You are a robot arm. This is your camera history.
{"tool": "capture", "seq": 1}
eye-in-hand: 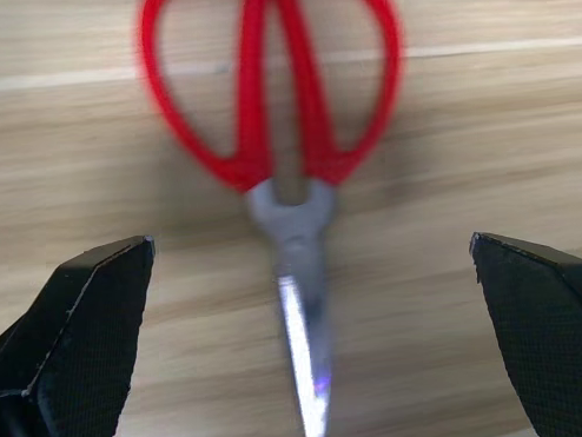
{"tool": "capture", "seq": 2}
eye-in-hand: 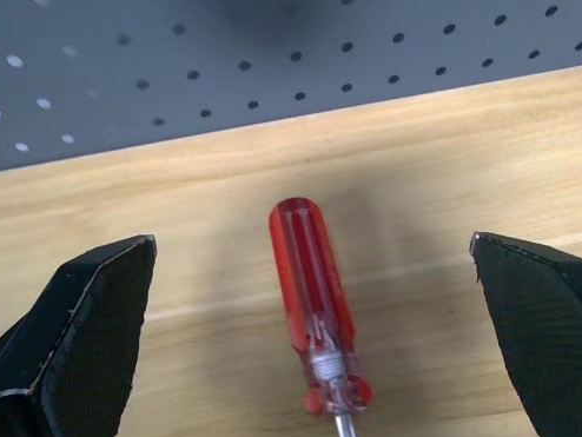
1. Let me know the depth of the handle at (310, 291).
0.166m
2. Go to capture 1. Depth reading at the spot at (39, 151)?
0.144m
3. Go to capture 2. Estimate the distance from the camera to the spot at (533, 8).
0.213m
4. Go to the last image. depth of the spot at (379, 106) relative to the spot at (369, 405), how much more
0.077m
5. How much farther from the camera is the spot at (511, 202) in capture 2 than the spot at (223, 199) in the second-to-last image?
0.049m
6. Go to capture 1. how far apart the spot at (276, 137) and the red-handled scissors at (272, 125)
0.004m
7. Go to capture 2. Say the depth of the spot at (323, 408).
0.150m
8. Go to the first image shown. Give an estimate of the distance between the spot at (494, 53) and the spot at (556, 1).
0.041m
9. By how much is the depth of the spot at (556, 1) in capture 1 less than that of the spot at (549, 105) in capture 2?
0.040m
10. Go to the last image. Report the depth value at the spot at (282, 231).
0.178m
